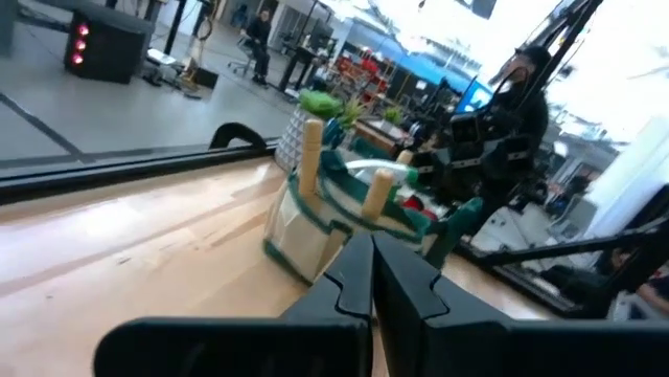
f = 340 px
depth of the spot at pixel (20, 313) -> approximately 0.7 feet
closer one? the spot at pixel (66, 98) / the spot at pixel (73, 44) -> the spot at pixel (66, 98)
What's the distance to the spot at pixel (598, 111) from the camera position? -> approximately 14.5 feet
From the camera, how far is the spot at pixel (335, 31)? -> approximately 16.8 feet
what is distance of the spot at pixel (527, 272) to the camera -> approximately 2.6 feet
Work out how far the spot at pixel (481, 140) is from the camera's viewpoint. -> approximately 1.9 feet
